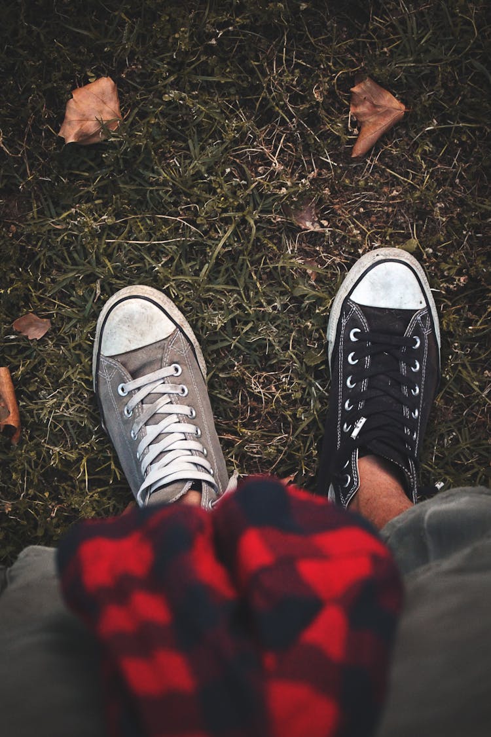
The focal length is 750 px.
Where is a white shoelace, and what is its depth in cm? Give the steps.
Pixel: (169, 431)
Opposite edges: (152, 372), (177, 479)
Span in the image = sqrt((177 - 152)^2 + (479 - 372)^2) = 110 px
Physical span: about 10.9 cm
Distance = focal length * physical span / span in the image = 750 * 10.9 / 110 = 74.3 cm
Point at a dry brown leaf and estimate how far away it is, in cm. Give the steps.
Pixel: (373, 113)
Opposite edges: (362, 155), (376, 82)
Span in the image = sqrt((376 - 362)^2 + (155 - 82)^2) = 74 px
Physical span: about 7.2 cm
Distance = focal length * physical span / span in the image = 750 * 7.2 / 74 = 73.0 cm
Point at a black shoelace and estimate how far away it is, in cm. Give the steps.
Pixel: (382, 394)
Opposite edges: (380, 439), (383, 333)
Span in the image = sqrt((383 - 380)^2 + (439 - 333)^2) = 106 px
Physical span: about 10.5 cm
Distance = focal length * physical span / span in the image = 750 * 10.5 / 106 = 74.3 cm
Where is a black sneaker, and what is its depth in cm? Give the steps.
Pixel: (380, 370)
Opposite edges: (347, 505), (395, 248)
Span in the image = sqrt((395 - 347)^2 + (505 - 248)^2) = 261 px
Physical span: about 25.8 cm
Distance = focal length * physical span / span in the image = 750 * 25.8 / 261 = 74.1 cm
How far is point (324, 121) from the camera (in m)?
0.731
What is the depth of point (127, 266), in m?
0.742
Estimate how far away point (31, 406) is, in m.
0.755
